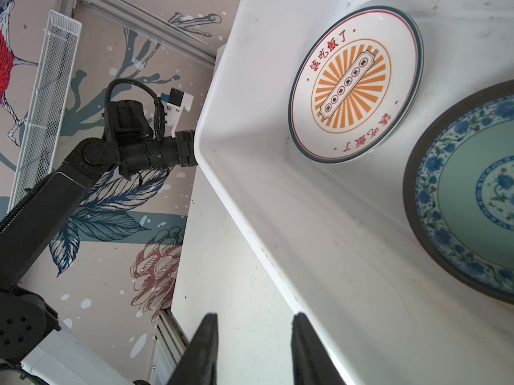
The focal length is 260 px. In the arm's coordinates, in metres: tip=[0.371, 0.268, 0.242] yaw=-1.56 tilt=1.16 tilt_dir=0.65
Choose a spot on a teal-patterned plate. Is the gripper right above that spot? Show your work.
Teal-patterned plate: pixel (511, 174)
Spot straight below the gripper: (460, 299)
Error right in the image ≈ 0.059 m
Error up in the image ≈ 0.084 m
Image right, in the arm's axes = (cos(yaw), sin(yaw)) = (cos(-1.56), sin(-1.56)) = (0.011, -1.000)
Image up, in the arm's axes = (-sin(yaw), cos(yaw)) = (1.000, 0.011)
Move = error right * image right + error up * image up = 0.059 * (0.011, -1.000) + 0.084 * (1.000, 0.011) = (0.085, -0.058) m
Target = tip + move = (0.371, 0.268) + (0.085, -0.058) = (0.456, 0.210) m
Length of the move = sqrt(0.085^2 + (-0.058)^2) = 0.103 m
Lined up (within 0.02 m)? 0.103 >= 0.02, so no
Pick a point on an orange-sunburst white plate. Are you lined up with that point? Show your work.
Orange-sunburst white plate: pixel (358, 80)
Spot straight below the gripper: (460, 299)
Error right in the image ≈ -0.040 m
Error up in the image ≈ 0.230 m
Image right, in the arm's axes = (cos(yaw), sin(yaw)) = (cos(-1.56), sin(-1.56)) = (0.011, -1.000)
Image up, in the arm's axes = (-sin(yaw), cos(yaw)) = (1.000, 0.011)
Move = error right * image right + error up * image up = -0.040 * (0.011, -1.000) + 0.230 * (1.000, 0.011) = (0.230, 0.043) m
Target = tip + move = (0.371, 0.268) + (0.230, 0.043) = (0.601, 0.311) m
Length of the move = sqrt(0.230^2 + 0.043^2) = 0.234 m
Lined up (within 0.02 m)? 0.234 >= 0.02, so no
